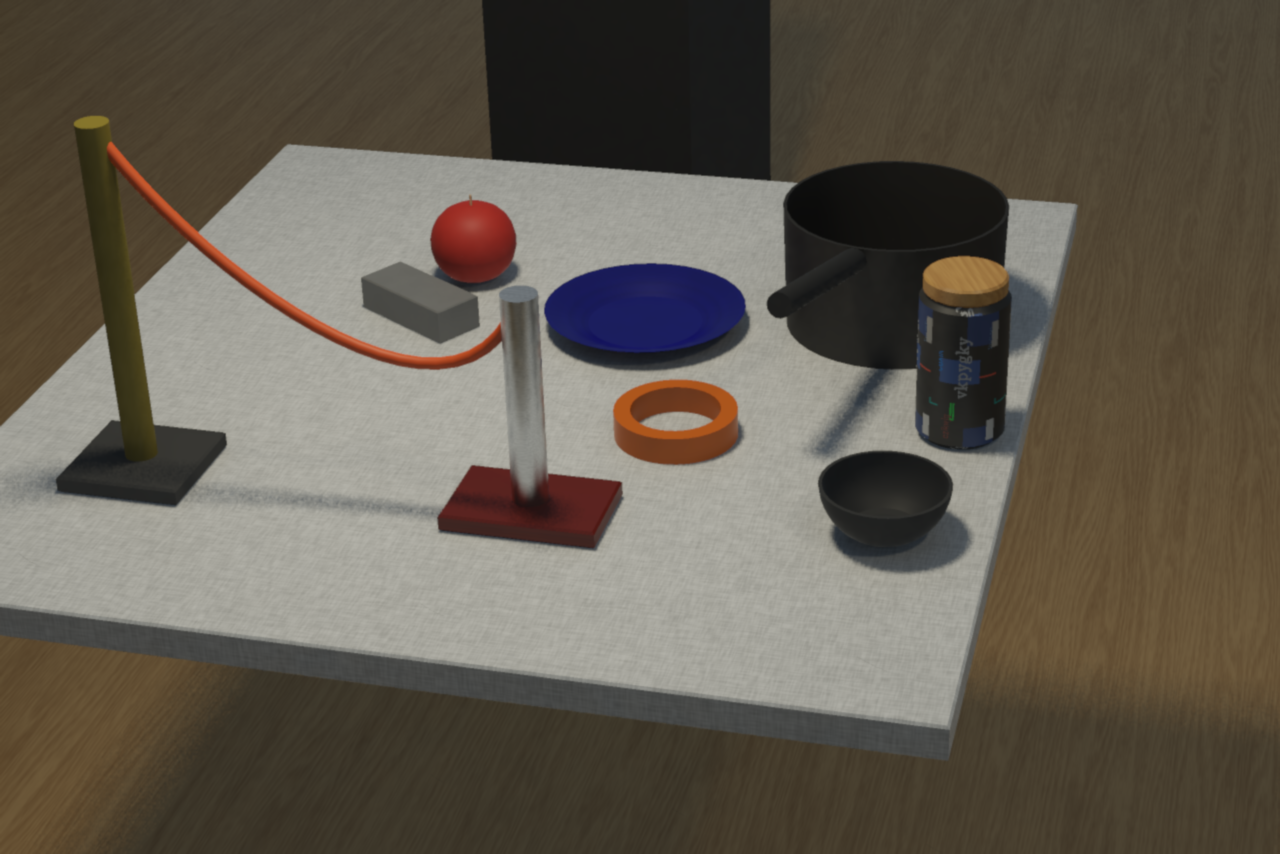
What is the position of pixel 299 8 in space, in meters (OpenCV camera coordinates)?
(-0.828, -1.017, 5.698)

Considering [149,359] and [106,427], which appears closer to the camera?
[106,427]

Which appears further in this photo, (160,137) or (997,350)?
(160,137)

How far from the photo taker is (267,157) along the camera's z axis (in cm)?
487.0

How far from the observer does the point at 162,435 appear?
1956mm

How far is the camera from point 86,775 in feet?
9.979

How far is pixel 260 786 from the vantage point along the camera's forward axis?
301.1 centimetres

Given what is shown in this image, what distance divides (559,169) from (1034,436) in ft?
4.900

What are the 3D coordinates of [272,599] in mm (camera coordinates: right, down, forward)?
(-276, 129, 1759)

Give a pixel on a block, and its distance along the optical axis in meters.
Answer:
[420, 302], 2.125 meters

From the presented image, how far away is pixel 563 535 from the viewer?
1.808 meters

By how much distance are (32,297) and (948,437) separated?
9.081 ft

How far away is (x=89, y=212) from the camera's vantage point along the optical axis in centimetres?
181.5

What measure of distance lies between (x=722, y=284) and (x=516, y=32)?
151.3cm

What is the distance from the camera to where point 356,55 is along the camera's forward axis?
5.395m

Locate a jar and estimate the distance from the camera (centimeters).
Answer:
(963,352), 187.7 centimeters

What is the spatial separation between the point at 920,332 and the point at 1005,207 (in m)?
0.232

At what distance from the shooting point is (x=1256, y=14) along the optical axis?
5.463 metres
